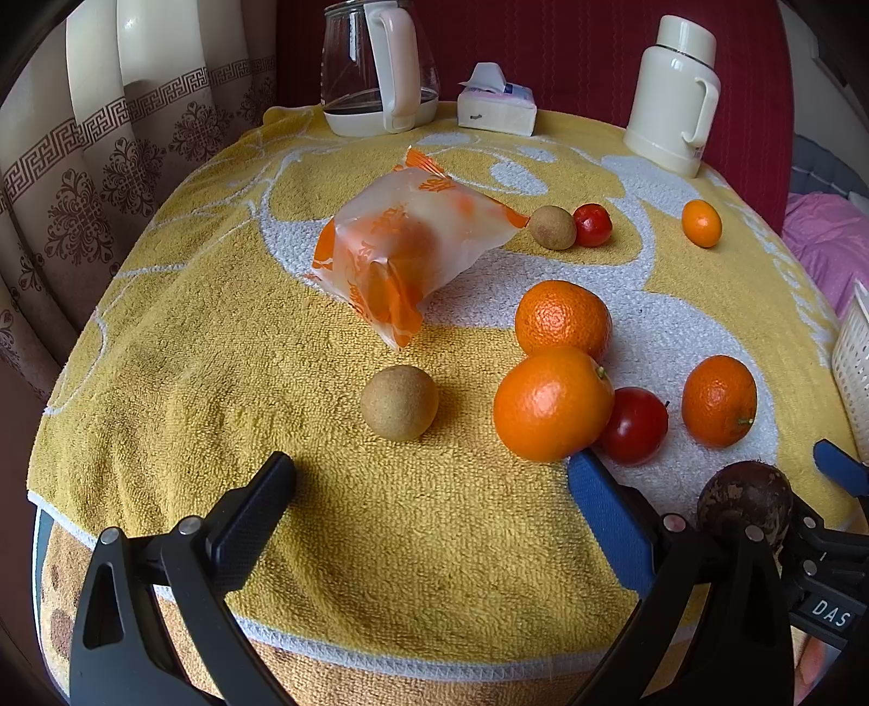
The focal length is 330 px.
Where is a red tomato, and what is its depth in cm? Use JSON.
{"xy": [635, 432], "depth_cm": 9.7}
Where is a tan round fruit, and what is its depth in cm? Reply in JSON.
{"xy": [400, 401], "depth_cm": 10.6}
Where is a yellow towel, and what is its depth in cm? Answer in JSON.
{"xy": [435, 560], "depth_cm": 9.2}
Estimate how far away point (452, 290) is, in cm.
16.7
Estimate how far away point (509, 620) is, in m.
0.08
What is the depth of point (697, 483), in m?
0.10
